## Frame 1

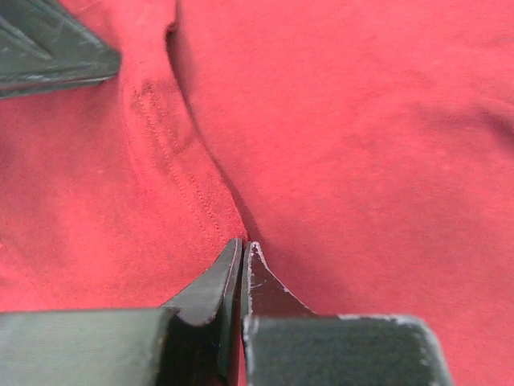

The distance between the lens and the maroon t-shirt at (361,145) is 15.5 centimetres.
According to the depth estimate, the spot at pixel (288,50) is 16.3 centimetres from the camera.
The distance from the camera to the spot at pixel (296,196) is 16.1 centimetres.
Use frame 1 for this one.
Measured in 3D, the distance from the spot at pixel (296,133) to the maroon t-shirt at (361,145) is 3.3 centimetres.
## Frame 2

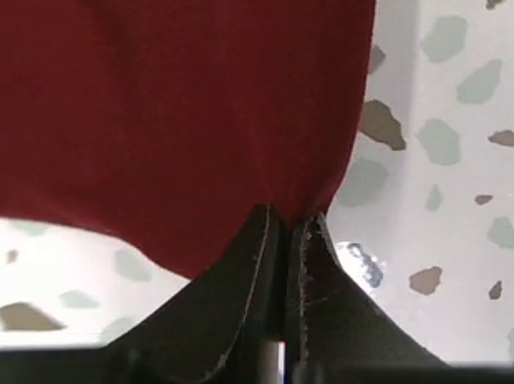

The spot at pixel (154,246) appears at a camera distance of 22.2 centimetres.
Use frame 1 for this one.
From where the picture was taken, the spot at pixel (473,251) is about 14.5 centimetres away.
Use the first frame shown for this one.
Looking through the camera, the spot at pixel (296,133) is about 16.1 centimetres away.
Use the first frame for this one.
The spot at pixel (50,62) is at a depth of 13.9 centimetres.
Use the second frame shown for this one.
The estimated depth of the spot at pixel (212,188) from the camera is 20.9 centimetres.
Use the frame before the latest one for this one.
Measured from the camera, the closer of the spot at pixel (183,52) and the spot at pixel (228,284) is the spot at pixel (228,284).
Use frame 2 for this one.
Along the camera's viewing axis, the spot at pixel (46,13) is 21.3 centimetres out.
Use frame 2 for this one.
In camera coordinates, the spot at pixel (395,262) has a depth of 20.8 centimetres.
